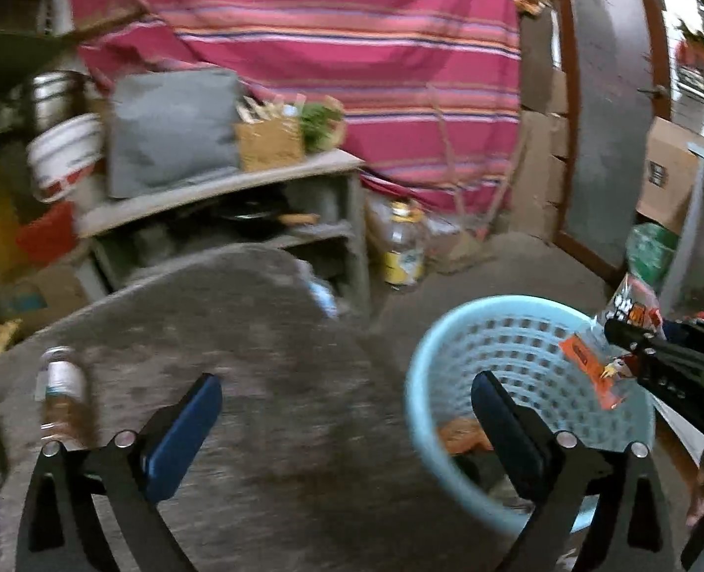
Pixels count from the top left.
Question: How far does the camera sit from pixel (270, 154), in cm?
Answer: 67.4cm.

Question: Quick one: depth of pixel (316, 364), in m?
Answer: 0.258m.

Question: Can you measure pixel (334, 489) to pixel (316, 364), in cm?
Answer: 11.4cm.

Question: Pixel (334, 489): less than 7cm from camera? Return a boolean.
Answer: False

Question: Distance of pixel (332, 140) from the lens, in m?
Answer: 0.839m.

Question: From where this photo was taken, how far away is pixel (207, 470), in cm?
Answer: 17.8cm.

